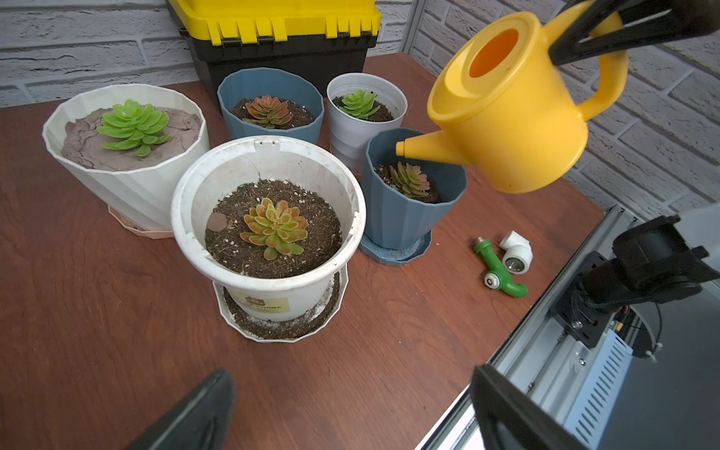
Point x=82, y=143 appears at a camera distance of 26.5 cm.
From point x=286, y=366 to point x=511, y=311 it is 33.3 cm.
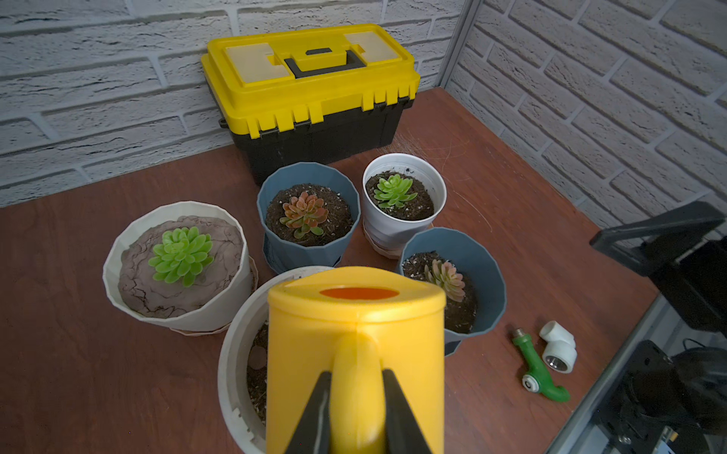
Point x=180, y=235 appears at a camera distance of 28.8 cm.
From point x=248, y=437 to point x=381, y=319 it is 19.4 cm.
